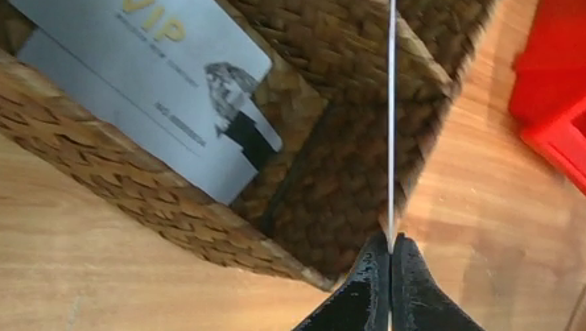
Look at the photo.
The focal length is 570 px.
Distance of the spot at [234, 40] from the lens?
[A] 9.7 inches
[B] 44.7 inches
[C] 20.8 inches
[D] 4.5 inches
[A] 9.7 inches
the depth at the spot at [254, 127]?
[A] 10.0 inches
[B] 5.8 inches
[A] 10.0 inches
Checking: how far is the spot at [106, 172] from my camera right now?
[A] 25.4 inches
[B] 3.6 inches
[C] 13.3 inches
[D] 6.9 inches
[D] 6.9 inches
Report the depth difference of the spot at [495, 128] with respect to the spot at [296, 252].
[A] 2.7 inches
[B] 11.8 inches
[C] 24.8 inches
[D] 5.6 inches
[D] 5.6 inches
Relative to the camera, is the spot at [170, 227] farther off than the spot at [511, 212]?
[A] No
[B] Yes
[A] No
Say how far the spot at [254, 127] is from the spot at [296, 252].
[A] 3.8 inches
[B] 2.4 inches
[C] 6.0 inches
[B] 2.4 inches
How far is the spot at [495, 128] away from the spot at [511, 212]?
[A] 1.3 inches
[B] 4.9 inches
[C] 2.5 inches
[C] 2.5 inches
